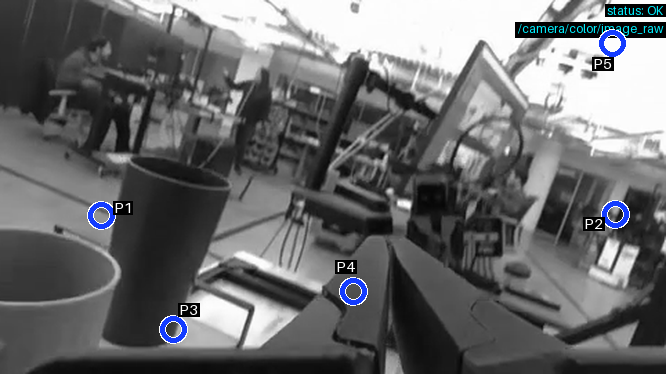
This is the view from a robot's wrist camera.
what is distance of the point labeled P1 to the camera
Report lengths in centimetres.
272
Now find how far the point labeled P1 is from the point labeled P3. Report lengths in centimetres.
269
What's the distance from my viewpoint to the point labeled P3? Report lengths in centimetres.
35
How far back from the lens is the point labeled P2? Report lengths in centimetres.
404
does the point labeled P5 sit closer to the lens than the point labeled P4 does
no
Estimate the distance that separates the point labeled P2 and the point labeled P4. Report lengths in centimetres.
476
